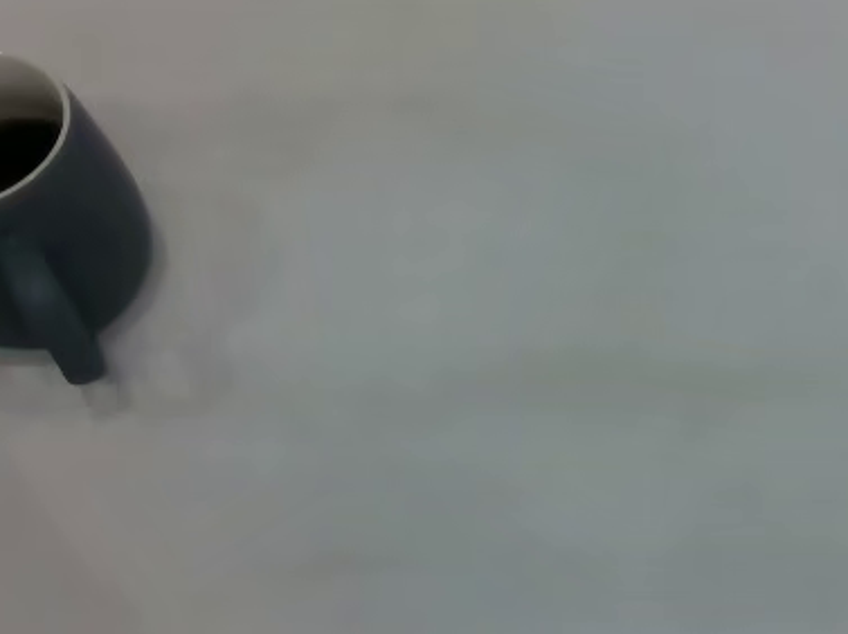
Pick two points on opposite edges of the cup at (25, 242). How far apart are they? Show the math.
True span ≈ 10.7 cm
Edge pixels: (25, 64), (25, 347)
Span in the image = 347 - 64 = 283 px
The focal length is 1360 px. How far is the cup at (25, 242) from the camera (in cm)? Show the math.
Distance from the camera = focal length * true span / span in the image = 1360 * 10.7 / 283 = 51.4 cm
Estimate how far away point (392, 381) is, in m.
0.546
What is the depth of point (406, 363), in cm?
55.0
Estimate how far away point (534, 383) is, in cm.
54.6
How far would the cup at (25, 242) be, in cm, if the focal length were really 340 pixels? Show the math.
Distance from the camera = focal length * true span / span in the image = 340 * 10.7 / 283 = 12.9 cm
